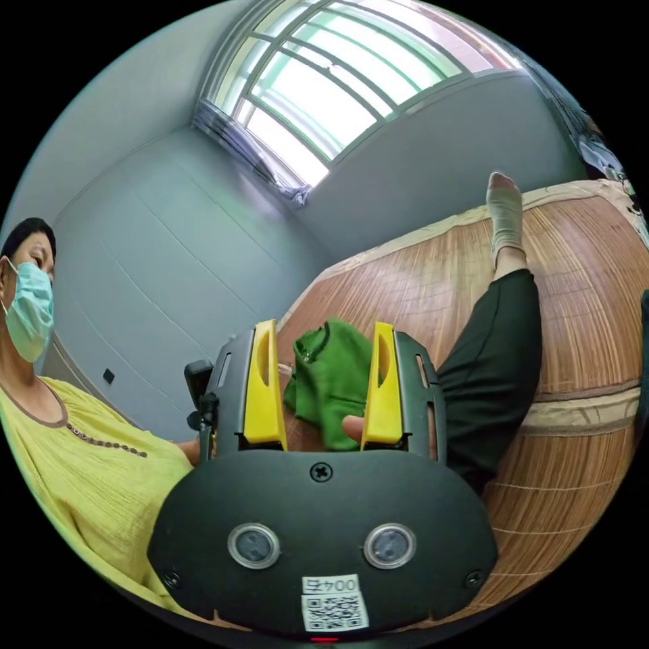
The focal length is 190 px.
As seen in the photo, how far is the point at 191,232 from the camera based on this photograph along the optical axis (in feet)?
4.73

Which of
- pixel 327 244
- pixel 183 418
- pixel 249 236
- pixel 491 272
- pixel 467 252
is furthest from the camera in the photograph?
pixel 327 244

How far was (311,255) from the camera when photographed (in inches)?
86.62

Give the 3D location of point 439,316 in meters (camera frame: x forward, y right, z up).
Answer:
(0.456, 0.302, 0.036)

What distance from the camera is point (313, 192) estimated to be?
1759 millimetres

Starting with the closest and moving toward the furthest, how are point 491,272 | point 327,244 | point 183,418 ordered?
1. point 491,272
2. point 183,418
3. point 327,244

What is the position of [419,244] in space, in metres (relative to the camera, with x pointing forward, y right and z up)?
(0.793, 0.443, 0.409)

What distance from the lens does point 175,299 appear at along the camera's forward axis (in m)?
1.40

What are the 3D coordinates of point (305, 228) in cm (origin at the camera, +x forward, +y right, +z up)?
(214.7, -26.9, 124.9)

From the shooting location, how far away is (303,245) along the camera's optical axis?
213.5 centimetres

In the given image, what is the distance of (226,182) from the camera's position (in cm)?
157.4

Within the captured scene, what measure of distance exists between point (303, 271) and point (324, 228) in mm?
578

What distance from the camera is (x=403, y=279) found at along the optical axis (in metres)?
0.71

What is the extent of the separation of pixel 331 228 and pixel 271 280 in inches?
36.43

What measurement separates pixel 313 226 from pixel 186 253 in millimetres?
1452

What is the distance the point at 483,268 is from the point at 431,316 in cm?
22.0

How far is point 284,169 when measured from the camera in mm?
1726

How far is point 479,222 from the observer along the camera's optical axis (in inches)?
20.73

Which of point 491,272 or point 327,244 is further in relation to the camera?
point 327,244

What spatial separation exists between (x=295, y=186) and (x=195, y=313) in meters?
1.78

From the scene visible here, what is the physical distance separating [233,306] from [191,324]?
44.4 cm

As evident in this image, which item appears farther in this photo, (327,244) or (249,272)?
(327,244)
